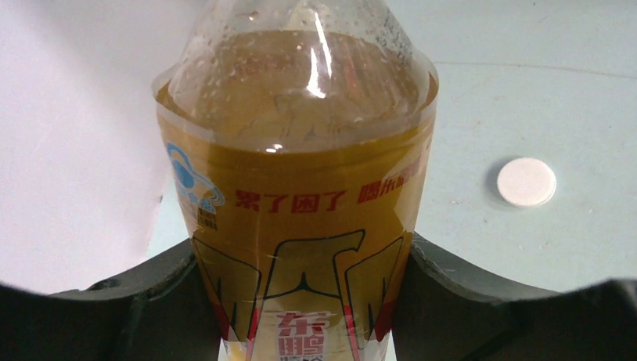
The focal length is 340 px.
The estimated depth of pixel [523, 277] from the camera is 26 cm.
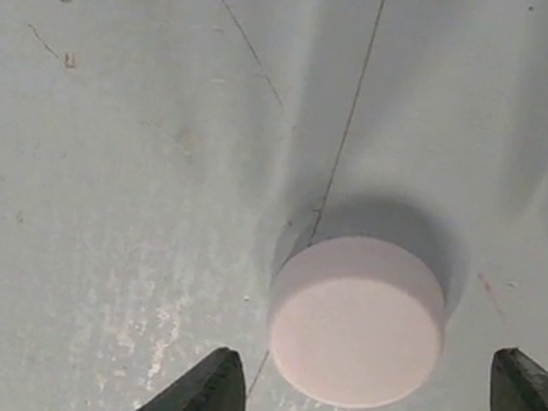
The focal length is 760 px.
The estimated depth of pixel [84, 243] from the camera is 17 cm.
